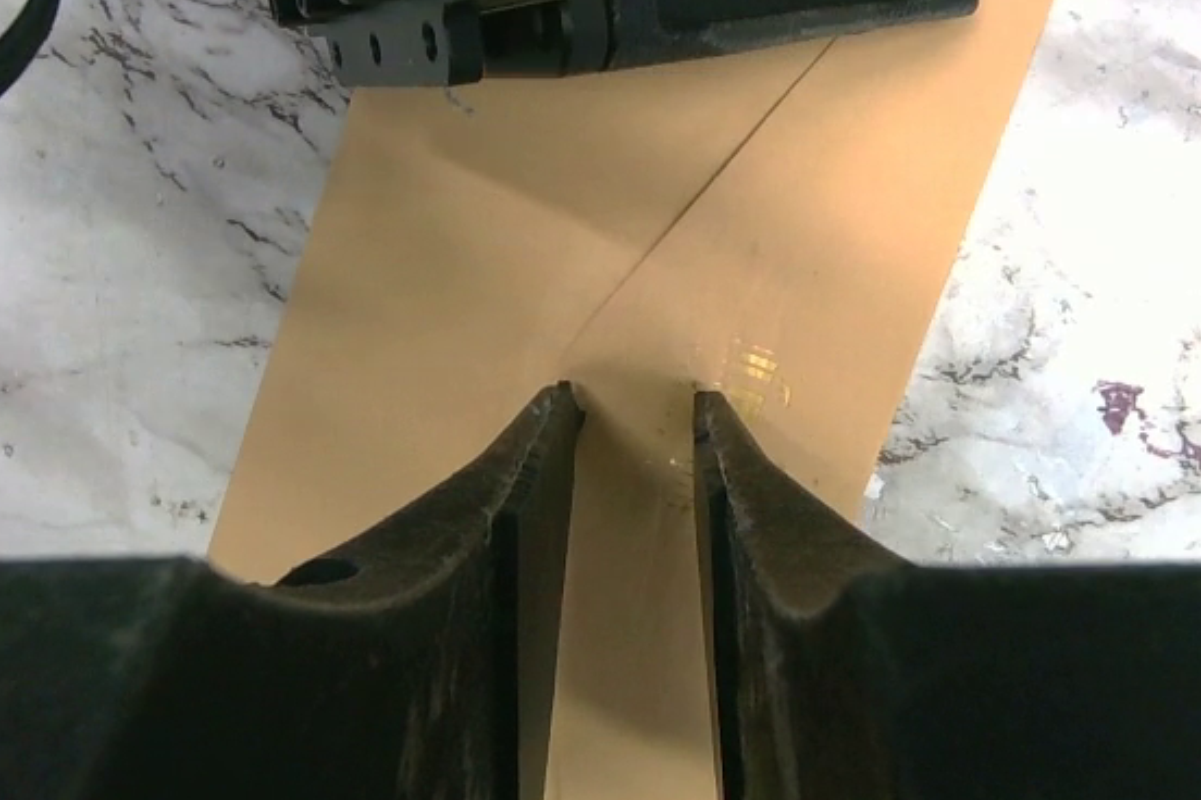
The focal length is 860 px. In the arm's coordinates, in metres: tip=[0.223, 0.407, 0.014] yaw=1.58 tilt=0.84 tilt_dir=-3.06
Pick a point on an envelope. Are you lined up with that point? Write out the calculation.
Envelope: pixel (740, 222)
Spot straight below the gripper: (636, 413)
Gap right in the image ≈ 0.019 m
Gap up in the image ≈ 0.033 m
Image right, in the arm's axes = (cos(yaw), sin(yaw)) = (cos(1.58), sin(1.58)) = (-0.009, 1.000)
Image up, in the arm's axes = (-sin(yaw), cos(yaw)) = (-1.000, -0.009)
Move = gap right · image right + gap up · image up = 0.019 · (-0.009, 1.000) + 0.033 · (-1.000, -0.009) = (-0.033, 0.019) m
Goal = tip + move = (0.223, 0.407) + (-0.033, 0.019) = (0.190, 0.426) m
Distance to move = √((-0.033)² + 0.019²) = 0.038 m
Lined up (within 0.02 m)? 0.038 ≥ 0.02, so no
